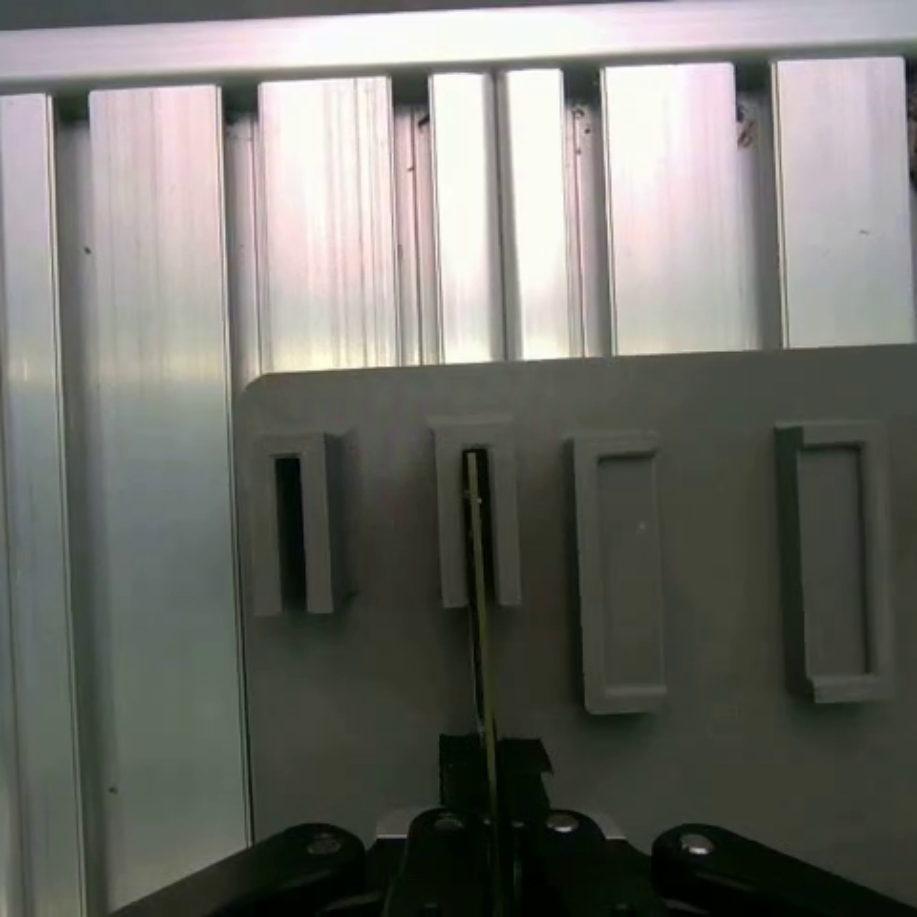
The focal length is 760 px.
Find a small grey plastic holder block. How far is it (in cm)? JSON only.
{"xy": [833, 526], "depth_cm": 15.9}
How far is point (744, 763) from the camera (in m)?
0.17
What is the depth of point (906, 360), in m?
0.17
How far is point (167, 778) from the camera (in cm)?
17.5
